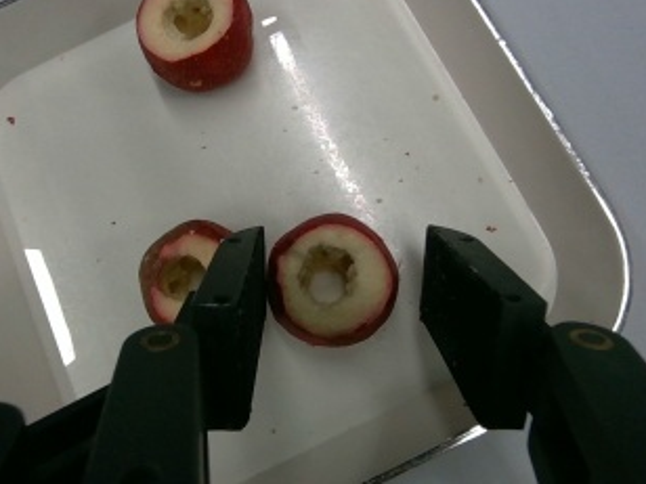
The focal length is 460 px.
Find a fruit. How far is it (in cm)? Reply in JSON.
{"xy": [332, 273], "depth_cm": 10.6}
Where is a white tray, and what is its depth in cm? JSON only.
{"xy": [382, 122], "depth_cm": 12.6}
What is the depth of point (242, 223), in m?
0.124
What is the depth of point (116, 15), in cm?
13.7
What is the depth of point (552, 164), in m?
0.109
